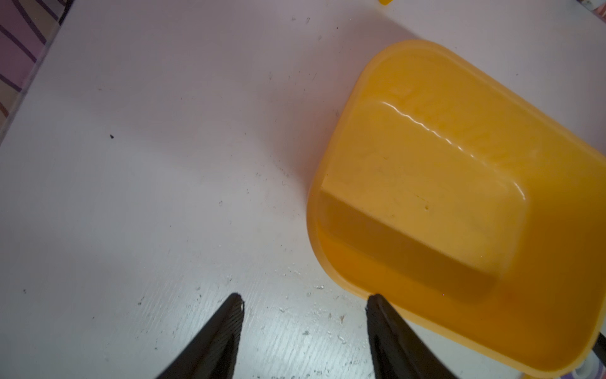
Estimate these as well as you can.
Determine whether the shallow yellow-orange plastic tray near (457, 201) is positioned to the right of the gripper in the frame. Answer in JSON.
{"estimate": true}
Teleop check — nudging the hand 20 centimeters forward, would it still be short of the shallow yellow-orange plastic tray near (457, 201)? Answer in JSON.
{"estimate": false}
